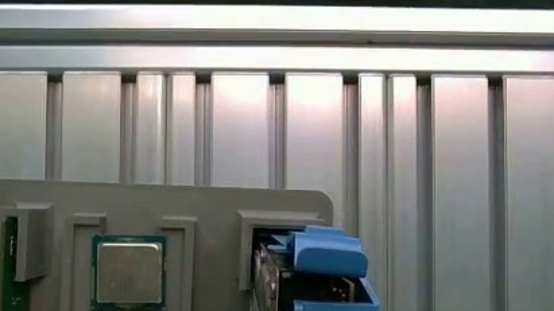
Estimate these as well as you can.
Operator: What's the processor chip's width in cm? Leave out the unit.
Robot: 3.4
